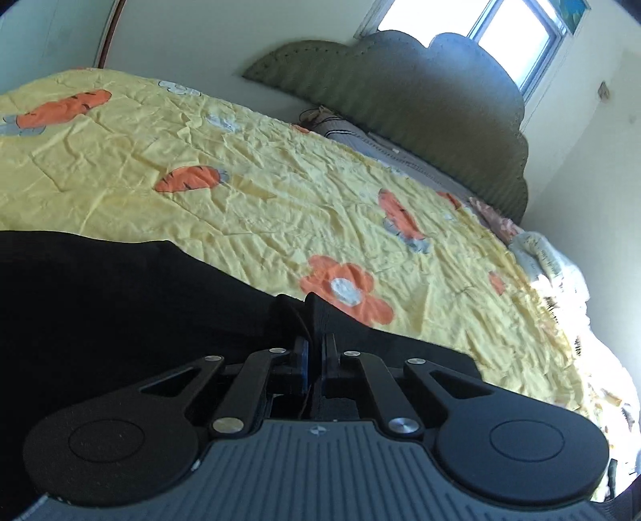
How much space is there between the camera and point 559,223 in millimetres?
1624

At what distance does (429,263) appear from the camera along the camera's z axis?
1.375 feet

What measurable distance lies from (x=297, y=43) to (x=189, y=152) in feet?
3.573

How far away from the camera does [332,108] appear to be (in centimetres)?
125.3

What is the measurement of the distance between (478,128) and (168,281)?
177.4cm

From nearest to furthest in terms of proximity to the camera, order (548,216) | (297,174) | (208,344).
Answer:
(208,344)
(297,174)
(548,216)

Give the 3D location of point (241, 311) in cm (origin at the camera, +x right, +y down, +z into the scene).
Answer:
(-5.0, 2.8, 19.1)

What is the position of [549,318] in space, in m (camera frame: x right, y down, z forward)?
(0.609, 0.132, 0.600)

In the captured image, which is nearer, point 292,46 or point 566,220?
point 292,46

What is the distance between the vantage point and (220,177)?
1.044ft

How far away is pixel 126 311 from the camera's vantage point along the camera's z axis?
14.6cm

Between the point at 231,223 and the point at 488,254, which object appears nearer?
the point at 231,223

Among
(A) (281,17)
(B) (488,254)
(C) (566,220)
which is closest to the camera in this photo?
(B) (488,254)

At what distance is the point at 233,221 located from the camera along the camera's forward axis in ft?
0.913

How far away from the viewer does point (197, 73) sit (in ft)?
3.479

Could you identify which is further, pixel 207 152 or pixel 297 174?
pixel 297 174

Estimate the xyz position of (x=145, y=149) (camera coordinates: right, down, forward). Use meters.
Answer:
(-0.201, -0.139, 0.287)

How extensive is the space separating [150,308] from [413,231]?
16.15 inches

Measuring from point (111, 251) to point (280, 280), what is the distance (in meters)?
0.136

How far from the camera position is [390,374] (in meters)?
0.084

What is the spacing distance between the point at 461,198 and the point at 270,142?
3.809 ft

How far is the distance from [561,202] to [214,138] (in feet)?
7.691

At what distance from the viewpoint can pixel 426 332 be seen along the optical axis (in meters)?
0.292
